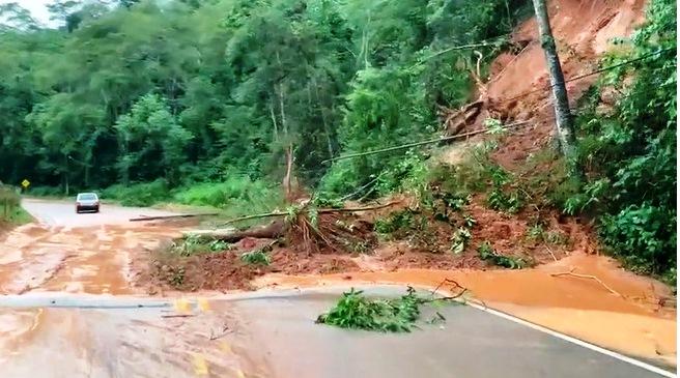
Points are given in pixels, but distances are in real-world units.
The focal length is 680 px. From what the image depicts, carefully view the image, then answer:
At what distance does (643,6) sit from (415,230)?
8.84m

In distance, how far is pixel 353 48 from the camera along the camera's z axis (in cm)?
3553

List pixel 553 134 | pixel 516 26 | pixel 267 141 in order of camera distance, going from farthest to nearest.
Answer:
pixel 267 141 → pixel 516 26 → pixel 553 134

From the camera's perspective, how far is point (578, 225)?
1509 centimetres

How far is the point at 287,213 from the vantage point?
613 inches

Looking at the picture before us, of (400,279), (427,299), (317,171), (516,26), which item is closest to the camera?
(427,299)

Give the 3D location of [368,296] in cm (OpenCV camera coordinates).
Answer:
(48, 180, 1129)

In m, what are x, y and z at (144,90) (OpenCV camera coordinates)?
(-14.14, -7.13, 48.84)

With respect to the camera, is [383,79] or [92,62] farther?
[92,62]

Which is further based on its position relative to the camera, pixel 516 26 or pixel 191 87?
pixel 191 87

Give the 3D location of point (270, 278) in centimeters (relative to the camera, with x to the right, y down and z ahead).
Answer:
(-140, 178, 1350)

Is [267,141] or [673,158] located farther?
[267,141]

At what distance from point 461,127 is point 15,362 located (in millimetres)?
16494

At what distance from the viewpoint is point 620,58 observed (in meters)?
15.3

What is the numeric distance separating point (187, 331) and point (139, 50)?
4294cm

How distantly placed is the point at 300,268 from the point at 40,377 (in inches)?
298

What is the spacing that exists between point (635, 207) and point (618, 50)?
513 cm

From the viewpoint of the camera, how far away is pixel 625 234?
43.6ft

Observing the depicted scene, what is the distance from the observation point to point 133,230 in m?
24.1

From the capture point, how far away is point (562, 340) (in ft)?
27.4

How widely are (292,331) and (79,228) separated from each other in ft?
58.4

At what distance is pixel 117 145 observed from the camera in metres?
50.2

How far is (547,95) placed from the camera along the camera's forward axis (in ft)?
64.6
